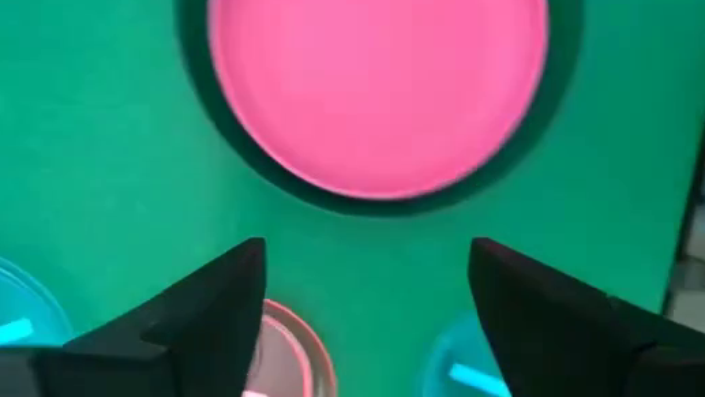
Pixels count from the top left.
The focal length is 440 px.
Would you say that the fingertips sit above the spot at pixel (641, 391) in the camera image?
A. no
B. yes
B.
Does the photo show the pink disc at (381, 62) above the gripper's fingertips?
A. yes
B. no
A.
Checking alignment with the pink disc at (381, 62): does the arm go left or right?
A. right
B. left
A.
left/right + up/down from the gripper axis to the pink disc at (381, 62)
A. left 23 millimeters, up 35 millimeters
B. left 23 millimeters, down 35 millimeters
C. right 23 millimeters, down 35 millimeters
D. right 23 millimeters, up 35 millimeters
D.
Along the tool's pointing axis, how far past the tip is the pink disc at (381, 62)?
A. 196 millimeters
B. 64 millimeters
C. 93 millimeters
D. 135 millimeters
A.
